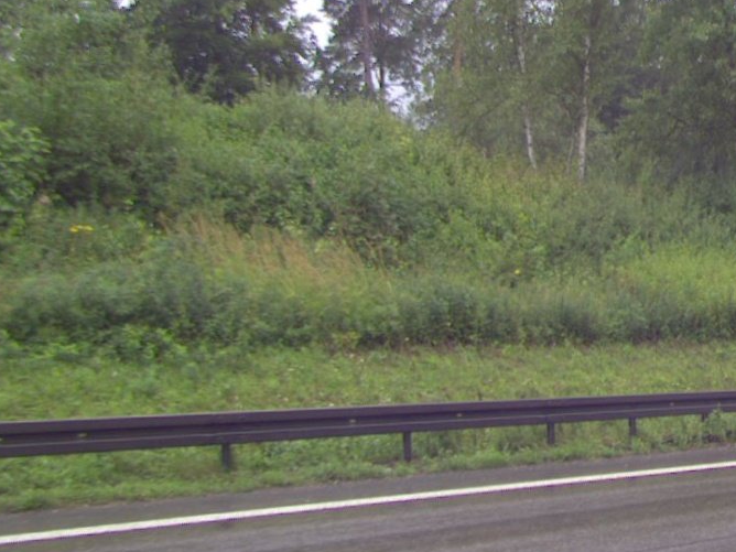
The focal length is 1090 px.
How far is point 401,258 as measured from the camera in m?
18.1

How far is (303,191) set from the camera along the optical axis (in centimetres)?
1871

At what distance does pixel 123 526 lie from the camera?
9.03 m

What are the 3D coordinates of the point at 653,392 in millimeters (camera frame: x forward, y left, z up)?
(13795, -3665, -1456)

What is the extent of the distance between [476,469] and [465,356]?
357 cm

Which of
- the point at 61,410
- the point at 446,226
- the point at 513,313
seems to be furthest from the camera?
the point at 446,226

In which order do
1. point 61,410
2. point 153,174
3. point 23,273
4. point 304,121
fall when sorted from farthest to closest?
point 304,121 → point 153,174 → point 23,273 → point 61,410

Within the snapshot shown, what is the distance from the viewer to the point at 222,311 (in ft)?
48.2

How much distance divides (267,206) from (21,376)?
6350 millimetres

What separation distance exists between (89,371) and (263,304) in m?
2.91

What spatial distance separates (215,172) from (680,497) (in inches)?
425

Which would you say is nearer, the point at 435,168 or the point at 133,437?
the point at 133,437

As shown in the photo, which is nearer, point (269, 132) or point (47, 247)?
point (47, 247)

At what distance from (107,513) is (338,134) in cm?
1226

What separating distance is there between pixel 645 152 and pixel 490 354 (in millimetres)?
13770

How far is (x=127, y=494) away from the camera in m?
10.5

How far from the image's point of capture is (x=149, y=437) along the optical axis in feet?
35.7

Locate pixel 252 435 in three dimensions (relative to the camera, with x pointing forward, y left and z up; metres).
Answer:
(11.31, 1.08, -1.52)

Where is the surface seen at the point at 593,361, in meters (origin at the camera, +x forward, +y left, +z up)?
(16.04, -3.33, -1.23)

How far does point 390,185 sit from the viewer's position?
65.8ft

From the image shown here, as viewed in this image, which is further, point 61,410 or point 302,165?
point 302,165

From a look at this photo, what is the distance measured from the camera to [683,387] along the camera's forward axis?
630 inches

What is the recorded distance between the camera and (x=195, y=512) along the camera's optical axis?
35.8 ft
